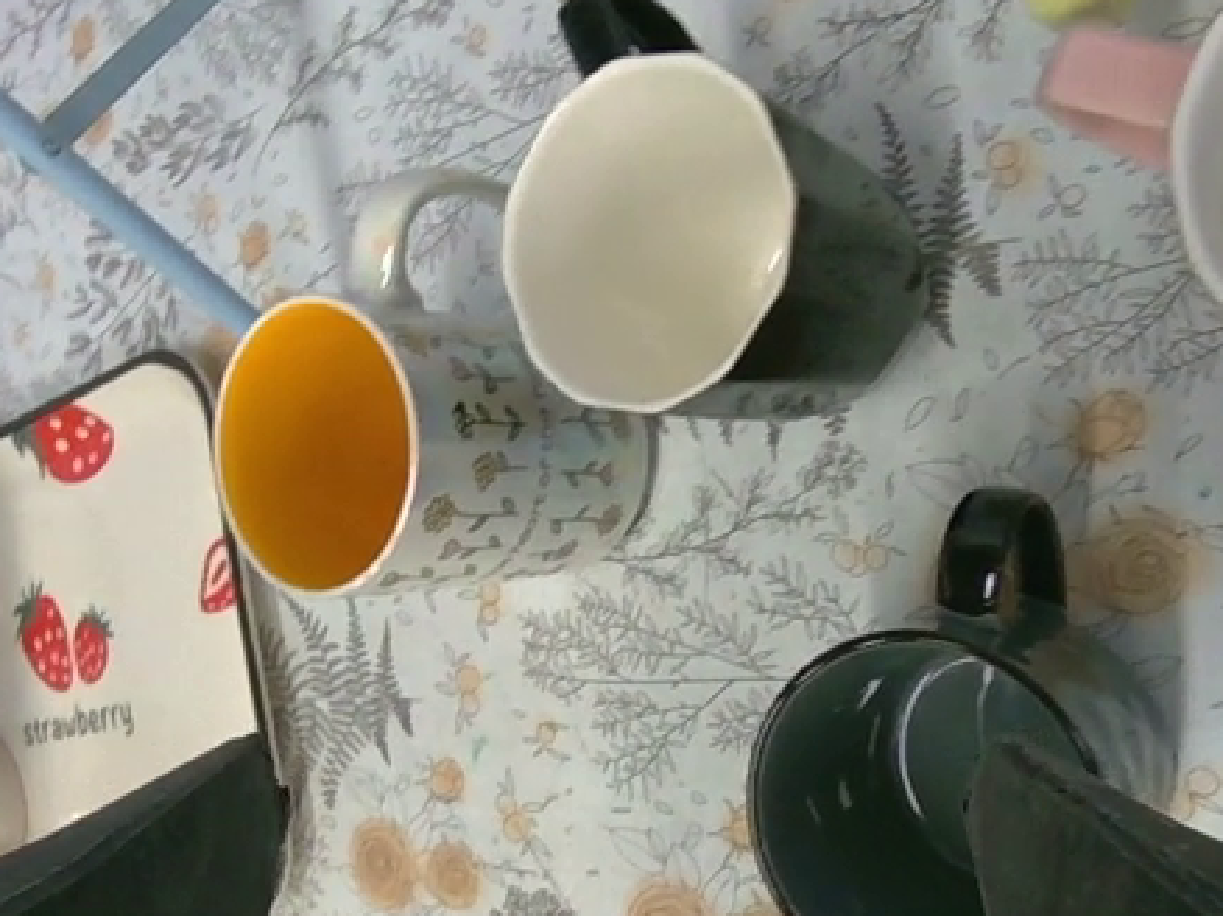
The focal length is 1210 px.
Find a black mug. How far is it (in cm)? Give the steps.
Pixel: (710, 247)
Endpoints: (537, 140), (856, 389)
Apparent size = √((856 − 537)² + (389 − 140)²) = 405 px
Physical size ≈ 10.5 cm
Depth = focal length × physical size / apparent size = 1210 × 10.5 / 405 = 31.4 cm
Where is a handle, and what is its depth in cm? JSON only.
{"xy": [1115, 76], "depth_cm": 23.4}
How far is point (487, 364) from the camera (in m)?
0.352
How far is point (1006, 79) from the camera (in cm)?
34.2
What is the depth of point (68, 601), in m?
0.633
